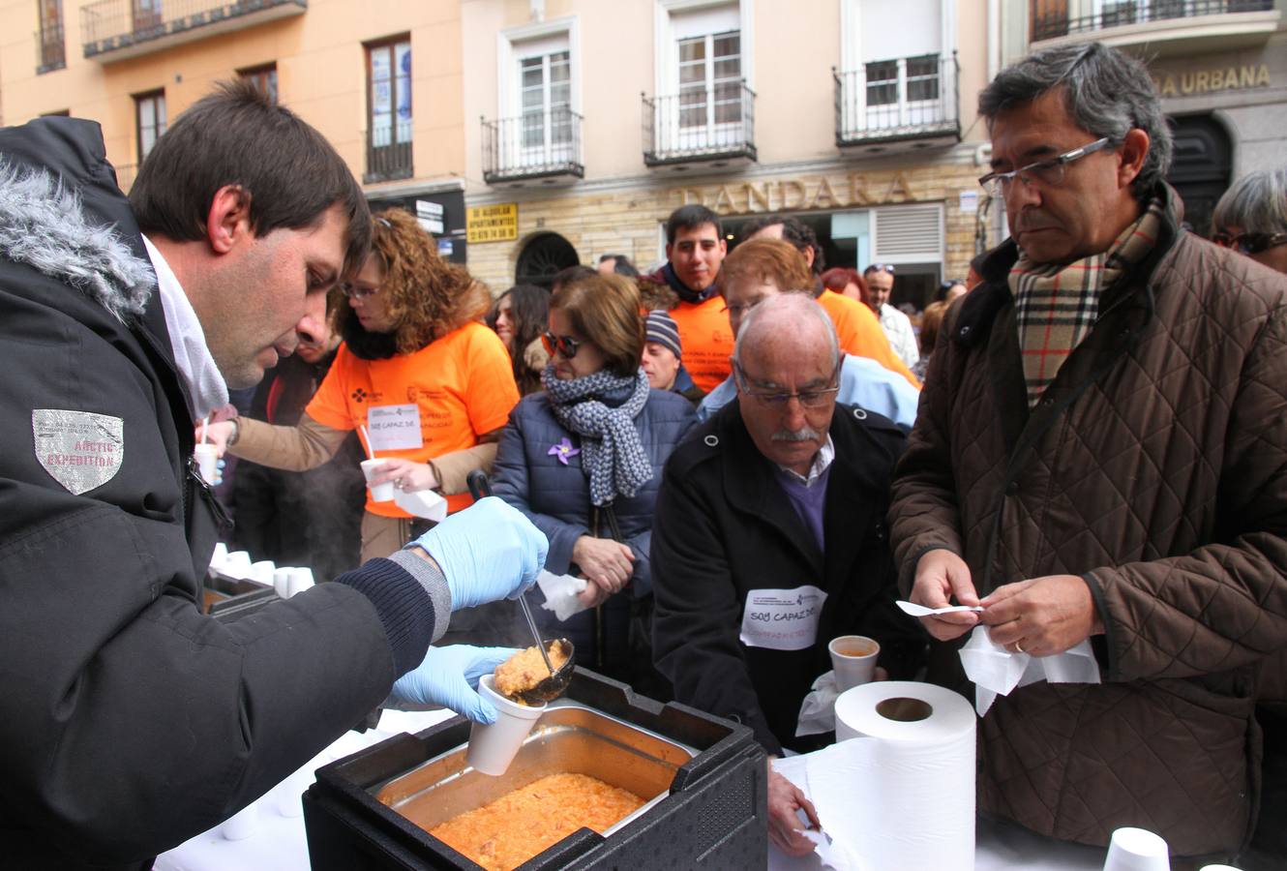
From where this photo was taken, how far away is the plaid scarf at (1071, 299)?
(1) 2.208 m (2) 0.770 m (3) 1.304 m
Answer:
3
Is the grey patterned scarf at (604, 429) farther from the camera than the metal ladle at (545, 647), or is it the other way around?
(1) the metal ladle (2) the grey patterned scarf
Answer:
2
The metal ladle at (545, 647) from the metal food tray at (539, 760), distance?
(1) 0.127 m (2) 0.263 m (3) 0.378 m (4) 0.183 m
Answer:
4
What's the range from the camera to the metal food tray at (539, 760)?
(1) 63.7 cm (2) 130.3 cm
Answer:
2
